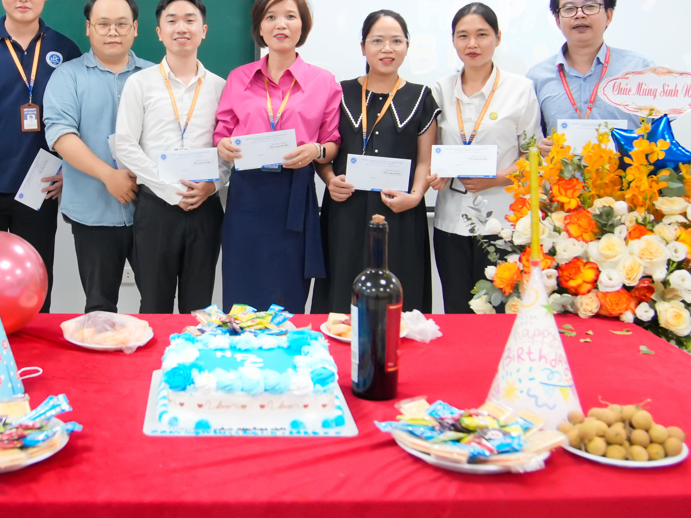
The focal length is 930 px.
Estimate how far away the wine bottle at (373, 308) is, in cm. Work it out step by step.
Edges: (377, 215), (377, 400)
Actual span ≈ 29.8 cm
Span in the image = 400 - 215 = 185 px
Distance from the camera = focal length × actual span / span in the image = 930 × 29.8 / 185 = 149.8 cm
